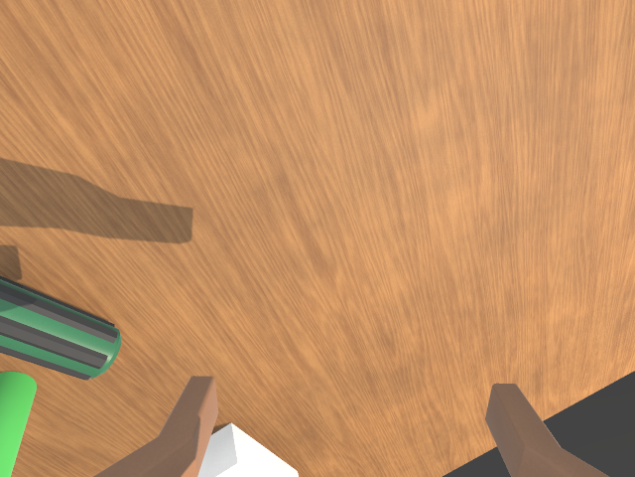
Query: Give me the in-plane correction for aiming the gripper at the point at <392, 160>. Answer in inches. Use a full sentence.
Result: The sideways and vertical offset from the gripper's axis to the point at <392, 160> is 1.0 inches to the right and 2.4 inches up.
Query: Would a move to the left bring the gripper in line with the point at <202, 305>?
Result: Yes.
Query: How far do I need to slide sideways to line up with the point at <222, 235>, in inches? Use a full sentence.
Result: Relative to the jaws, the side-to-side position of the point at <222, 235> is 2.5 inches to the left.
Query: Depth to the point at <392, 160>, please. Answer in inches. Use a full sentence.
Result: Looking through the camera, the point at <392, 160> is about 8.7 inches away.
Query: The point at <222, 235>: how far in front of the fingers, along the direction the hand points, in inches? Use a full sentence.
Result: The remaining forward travel before the fingers are even with the point at <222, 235> is 3.3 inches.
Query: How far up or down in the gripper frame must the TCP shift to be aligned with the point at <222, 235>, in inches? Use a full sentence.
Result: The up/down move of the end effector in its own frame that lines it up with the point at <222, 235> is 1.1 inches up.
